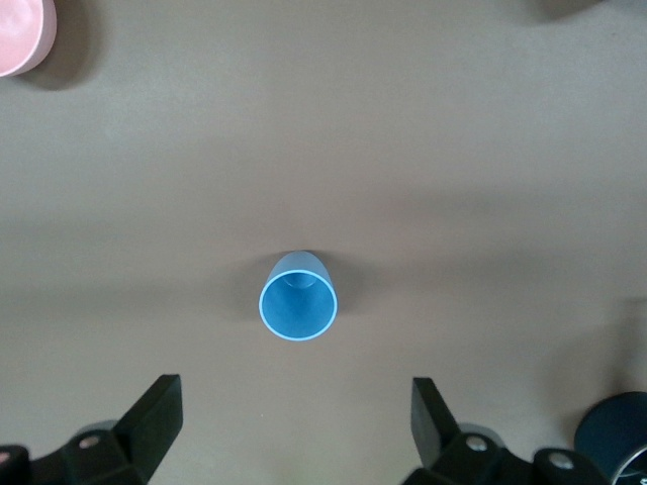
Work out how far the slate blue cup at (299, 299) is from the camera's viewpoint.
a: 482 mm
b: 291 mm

a

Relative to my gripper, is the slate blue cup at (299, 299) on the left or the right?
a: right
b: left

b

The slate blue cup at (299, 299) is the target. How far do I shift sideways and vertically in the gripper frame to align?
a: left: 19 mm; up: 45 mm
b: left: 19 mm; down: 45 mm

b

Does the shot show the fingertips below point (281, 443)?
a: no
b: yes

a

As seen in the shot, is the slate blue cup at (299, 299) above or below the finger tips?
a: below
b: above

b

